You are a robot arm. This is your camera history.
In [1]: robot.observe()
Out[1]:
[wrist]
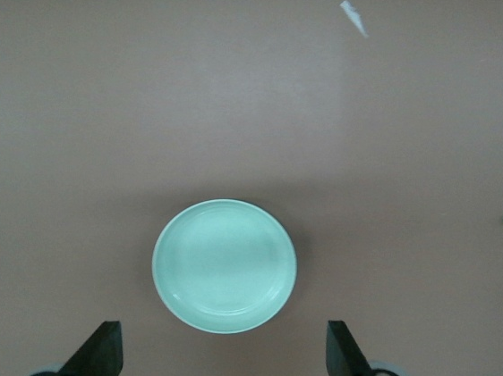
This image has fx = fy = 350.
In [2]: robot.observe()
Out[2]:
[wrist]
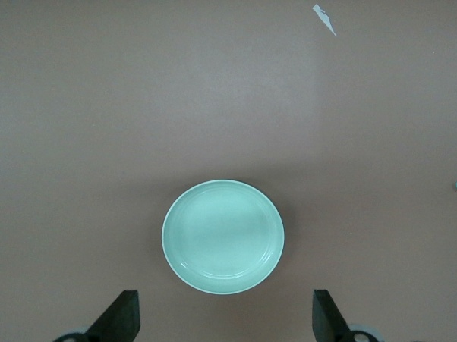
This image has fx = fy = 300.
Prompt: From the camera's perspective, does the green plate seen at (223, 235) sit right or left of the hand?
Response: Left

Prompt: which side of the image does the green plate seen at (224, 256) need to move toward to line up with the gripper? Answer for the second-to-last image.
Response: Right

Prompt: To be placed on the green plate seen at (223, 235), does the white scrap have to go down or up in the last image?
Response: Down

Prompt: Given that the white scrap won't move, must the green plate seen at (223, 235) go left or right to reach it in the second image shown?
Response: Right

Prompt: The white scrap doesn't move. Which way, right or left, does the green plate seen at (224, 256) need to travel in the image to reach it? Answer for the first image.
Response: Right

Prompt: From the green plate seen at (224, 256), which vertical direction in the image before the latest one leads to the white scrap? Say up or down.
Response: Up

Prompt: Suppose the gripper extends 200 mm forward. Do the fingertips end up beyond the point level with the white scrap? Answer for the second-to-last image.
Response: No

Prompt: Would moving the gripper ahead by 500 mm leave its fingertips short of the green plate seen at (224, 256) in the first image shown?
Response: No

